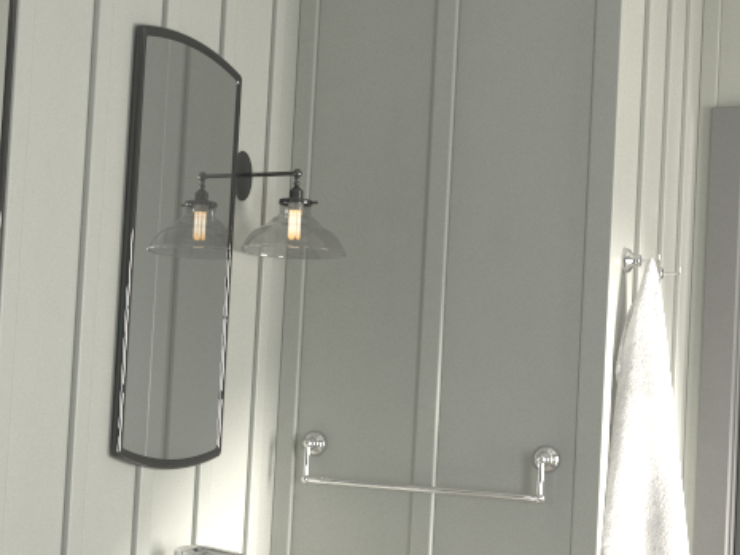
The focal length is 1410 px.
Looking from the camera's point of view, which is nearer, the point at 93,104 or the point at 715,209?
the point at 93,104

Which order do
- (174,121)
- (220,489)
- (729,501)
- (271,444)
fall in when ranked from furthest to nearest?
1. (729,501)
2. (271,444)
3. (220,489)
4. (174,121)

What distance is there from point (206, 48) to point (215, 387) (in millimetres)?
712

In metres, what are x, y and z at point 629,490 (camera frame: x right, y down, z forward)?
(0.55, 0.46, 3.06)

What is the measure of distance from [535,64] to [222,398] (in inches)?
39.7

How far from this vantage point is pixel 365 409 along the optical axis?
128 inches

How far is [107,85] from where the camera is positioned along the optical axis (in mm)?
2597

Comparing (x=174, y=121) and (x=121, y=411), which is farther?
(x=174, y=121)

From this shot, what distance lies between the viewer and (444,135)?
127 inches

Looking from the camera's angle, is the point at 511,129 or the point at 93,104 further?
the point at 511,129

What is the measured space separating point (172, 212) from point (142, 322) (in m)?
0.25

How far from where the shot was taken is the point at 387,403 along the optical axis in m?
3.22

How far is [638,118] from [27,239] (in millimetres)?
1566

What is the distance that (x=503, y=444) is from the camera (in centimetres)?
311

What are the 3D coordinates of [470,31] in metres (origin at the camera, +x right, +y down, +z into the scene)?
(0.22, -0.55, 3.25)

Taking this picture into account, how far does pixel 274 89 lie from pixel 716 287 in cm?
144

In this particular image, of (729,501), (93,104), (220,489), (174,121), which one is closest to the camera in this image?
(93,104)

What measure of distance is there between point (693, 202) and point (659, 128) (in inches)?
20.0

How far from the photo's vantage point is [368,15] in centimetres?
335

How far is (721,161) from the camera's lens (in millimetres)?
4005

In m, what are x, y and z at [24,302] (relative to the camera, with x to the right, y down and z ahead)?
(-0.59, 0.04, 2.38)

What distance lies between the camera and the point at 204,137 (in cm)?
293

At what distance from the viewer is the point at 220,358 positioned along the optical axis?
3003mm
